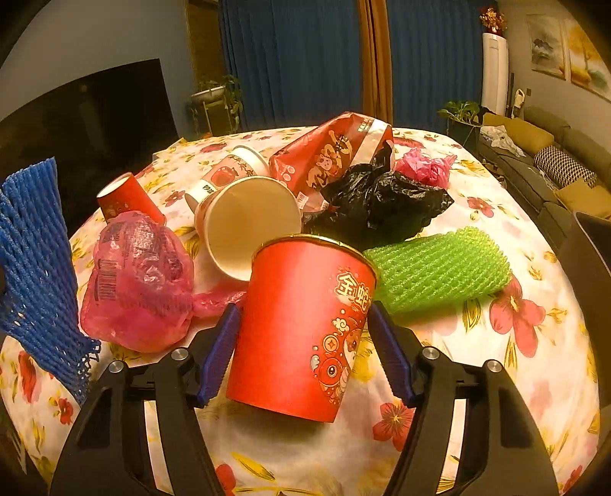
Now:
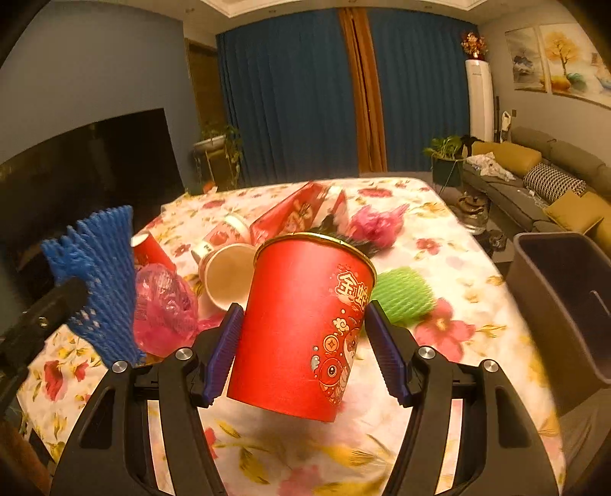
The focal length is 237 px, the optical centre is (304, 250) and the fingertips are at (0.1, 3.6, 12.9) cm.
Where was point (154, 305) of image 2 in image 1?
[127, 276]
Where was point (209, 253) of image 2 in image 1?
[210, 194]
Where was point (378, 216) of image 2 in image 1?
[431, 162]
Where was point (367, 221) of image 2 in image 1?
[420, 166]
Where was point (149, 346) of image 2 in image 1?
[123, 337]
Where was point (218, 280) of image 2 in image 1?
[222, 234]
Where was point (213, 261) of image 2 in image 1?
[216, 207]
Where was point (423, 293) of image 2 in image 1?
[500, 263]
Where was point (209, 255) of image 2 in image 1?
[210, 198]
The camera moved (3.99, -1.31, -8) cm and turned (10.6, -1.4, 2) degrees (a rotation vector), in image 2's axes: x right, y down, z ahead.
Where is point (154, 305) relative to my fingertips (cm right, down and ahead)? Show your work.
Match in image 1: (127, 276)
Lens distortion: noticeable, but triangulation still works here
Corrected for the turn = (127, 276) rotated by (-10.6, 1.4, -2) degrees = (131, 327)
Parallax in x = 131 − 154 = -23 px
Pixels from centre = 131 − 304 = -173 px
Depth = (focal length × move right − pixels from centre × move ahead) / parallax = (237 × 3.99 − (-173) × (-8)) / (-23) = (945.63 − 1384) / (-23) = -438.37 / (-23) = 19.1 cm
Right of the camera ≈ -14.5 cm
Down from the camera ≈ 5.4 cm
Offset = (right, down, depth) − fingertips = (-14.5, 5.4, 19.1) − (0.1, 3.6, 12.9) = (-14.6, 1.8, 6.2) cm
Between the fingers? no
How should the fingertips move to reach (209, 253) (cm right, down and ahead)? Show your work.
Match in image 1: (210, 194)
Lens distortion: too large to triangulate
Depth ≈ 26.4 cm
Right of the camera ≈ -11.1 cm
Down from the camera ≈ 0.4 cm
Offset = (right, down, depth) − fingertips = (-11.1, 0.4, 26.4) − (0.1, 3.6, 12.9) = (-11.2, -3.2, 13.5) cm
Between the fingers? no
